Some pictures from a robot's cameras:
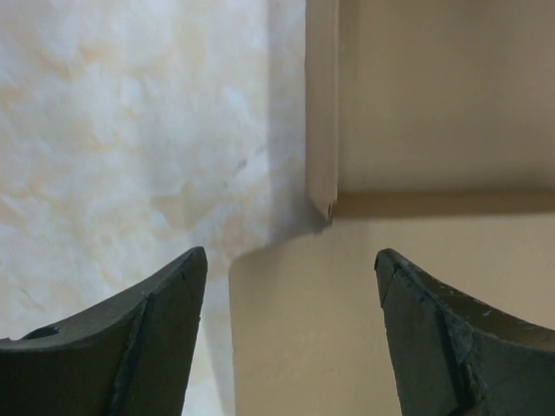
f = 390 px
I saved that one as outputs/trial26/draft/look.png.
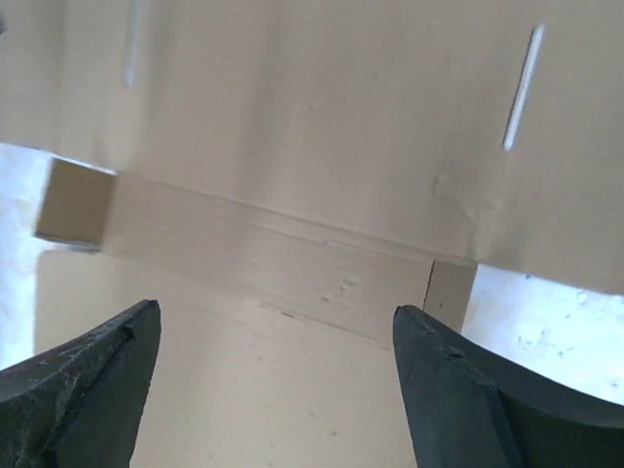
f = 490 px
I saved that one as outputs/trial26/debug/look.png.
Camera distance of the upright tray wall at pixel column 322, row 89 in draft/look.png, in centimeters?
24.6
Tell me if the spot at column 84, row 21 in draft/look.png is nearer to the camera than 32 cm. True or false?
True
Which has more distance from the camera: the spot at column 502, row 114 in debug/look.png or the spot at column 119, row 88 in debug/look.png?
spot at column 119, row 88 in debug/look.png
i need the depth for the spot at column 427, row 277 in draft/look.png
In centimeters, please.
11.0
